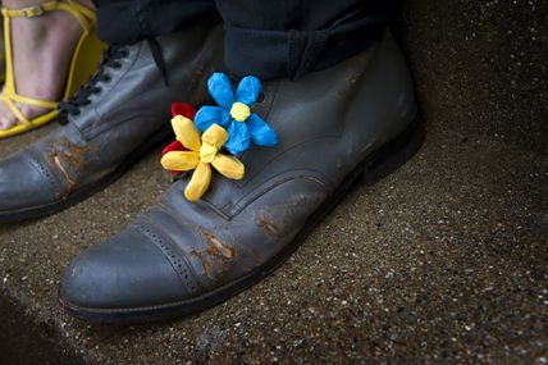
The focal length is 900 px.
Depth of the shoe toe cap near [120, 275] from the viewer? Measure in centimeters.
61 centimeters
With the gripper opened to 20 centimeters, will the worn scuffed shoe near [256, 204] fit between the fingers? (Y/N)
Y
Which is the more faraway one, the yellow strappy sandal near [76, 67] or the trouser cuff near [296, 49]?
the yellow strappy sandal
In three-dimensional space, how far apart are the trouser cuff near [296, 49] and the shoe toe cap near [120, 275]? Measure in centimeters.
20 centimeters
